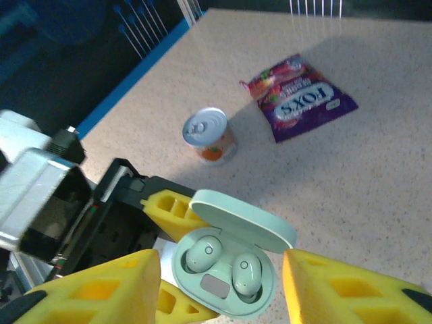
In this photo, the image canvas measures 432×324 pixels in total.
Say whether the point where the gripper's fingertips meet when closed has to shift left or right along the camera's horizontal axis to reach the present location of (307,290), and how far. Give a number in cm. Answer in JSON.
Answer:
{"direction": "right", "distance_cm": 2.2}

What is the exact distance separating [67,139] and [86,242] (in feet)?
0.206

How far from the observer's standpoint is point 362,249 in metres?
0.303

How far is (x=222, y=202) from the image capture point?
0.128 meters

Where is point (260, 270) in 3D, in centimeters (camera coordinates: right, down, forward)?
(2.3, 5.6, 13.9)

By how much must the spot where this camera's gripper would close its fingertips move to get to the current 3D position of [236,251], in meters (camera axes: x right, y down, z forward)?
(0.009, 0.013, 0.053)

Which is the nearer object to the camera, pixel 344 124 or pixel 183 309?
pixel 183 309

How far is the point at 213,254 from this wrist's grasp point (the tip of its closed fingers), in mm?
50

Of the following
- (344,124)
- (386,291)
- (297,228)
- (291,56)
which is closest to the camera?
(386,291)

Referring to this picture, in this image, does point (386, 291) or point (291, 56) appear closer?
point (386, 291)

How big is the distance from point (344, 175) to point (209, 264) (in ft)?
0.931

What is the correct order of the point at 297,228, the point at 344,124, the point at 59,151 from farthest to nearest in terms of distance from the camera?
1. the point at 344,124
2. the point at 297,228
3. the point at 59,151

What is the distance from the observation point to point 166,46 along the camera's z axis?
0.741m

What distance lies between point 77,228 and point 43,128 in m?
0.574

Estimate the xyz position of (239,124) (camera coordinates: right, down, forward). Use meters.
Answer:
(0.041, -0.072, 0.472)

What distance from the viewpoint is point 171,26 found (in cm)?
76.5

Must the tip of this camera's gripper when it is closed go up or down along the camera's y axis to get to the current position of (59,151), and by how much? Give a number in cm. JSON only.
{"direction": "up", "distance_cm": 4.1}

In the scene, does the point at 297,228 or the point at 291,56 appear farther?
the point at 291,56

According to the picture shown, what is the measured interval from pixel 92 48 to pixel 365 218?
2.199 ft

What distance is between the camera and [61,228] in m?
0.128

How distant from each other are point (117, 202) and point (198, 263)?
0.069 meters

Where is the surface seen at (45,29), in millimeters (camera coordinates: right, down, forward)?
(-361, -285, 551)

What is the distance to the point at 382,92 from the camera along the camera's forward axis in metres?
0.406

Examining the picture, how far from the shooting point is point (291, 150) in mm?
407

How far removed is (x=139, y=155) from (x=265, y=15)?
0.446 metres

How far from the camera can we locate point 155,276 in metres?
0.088

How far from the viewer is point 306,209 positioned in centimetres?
35.1
